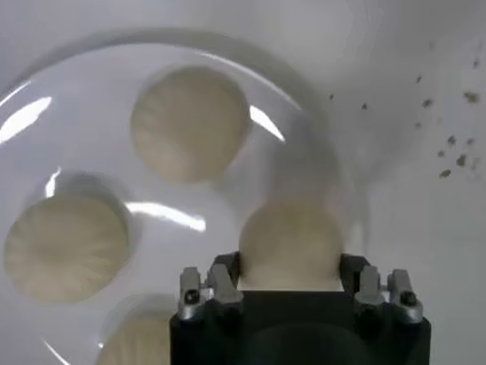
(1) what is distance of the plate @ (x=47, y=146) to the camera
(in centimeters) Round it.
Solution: ~26 centimeters
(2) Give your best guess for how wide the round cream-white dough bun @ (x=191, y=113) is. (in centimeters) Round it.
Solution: ~10 centimeters
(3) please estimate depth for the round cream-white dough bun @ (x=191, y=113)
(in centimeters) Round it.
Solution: ~27 centimeters
